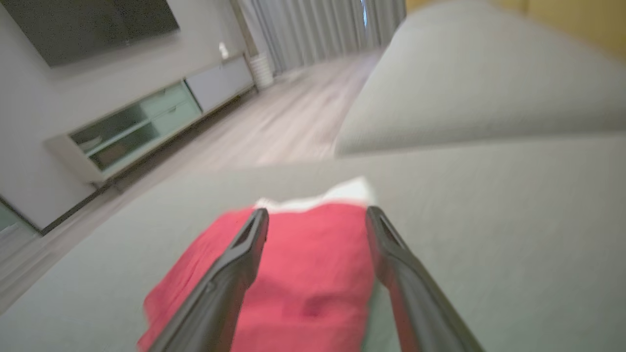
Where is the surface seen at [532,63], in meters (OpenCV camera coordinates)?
(0.415, -0.250, 0.436)

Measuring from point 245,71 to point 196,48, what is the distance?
53.2 centimetres

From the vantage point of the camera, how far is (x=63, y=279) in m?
0.338

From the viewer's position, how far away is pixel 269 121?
190.3 cm

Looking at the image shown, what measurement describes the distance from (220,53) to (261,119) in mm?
1419

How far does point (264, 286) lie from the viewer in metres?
0.149

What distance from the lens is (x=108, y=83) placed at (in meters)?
1.854

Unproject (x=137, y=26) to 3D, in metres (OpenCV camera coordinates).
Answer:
(-1.477, -1.423, 1.947)

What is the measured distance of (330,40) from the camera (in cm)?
322.9

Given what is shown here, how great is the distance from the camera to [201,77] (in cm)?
219.2

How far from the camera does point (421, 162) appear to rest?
0.286m

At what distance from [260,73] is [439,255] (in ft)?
10.945

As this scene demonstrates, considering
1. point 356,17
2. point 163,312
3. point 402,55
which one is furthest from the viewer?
point 356,17

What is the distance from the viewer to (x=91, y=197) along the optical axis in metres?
1.782

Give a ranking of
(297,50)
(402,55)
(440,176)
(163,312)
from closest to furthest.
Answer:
(163,312) → (440,176) → (402,55) → (297,50)

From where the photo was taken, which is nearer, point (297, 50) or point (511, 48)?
point (511, 48)

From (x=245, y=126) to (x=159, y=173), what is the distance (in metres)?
0.755

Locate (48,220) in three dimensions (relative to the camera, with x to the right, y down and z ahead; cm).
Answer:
(-181.8, 17.3, 157.1)

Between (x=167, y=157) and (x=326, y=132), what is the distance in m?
1.454

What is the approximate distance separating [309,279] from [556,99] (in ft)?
1.576

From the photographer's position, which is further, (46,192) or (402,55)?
(46,192)

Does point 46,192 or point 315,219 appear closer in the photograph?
point 315,219

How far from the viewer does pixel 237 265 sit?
76 mm
